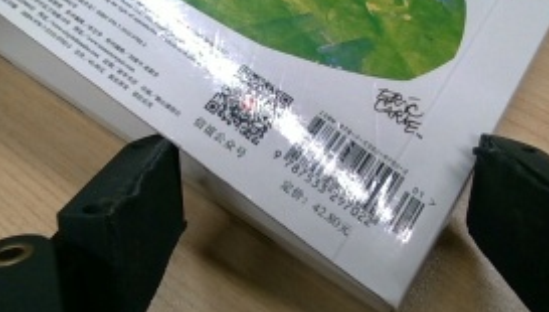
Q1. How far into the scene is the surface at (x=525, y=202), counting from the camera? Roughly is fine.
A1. 3 in

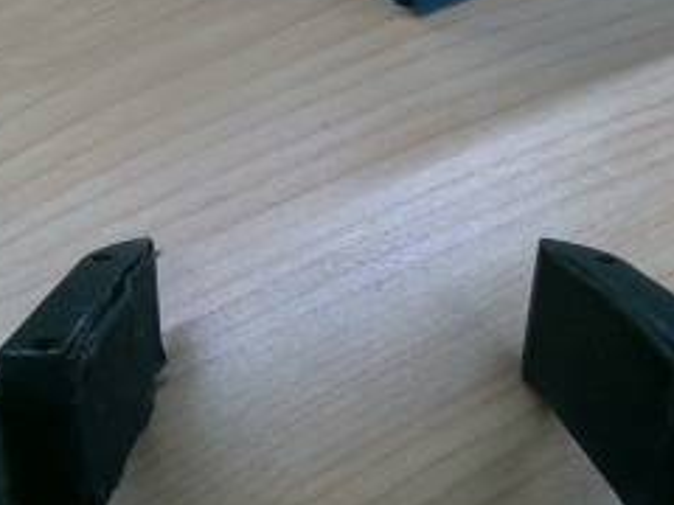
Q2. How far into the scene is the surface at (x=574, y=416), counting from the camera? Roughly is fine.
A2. 3 in

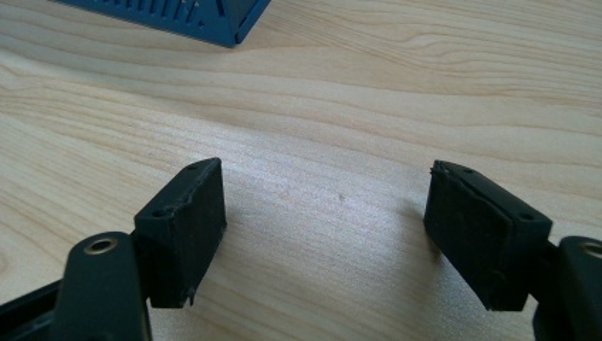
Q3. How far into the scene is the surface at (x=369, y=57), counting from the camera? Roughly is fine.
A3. 6 in

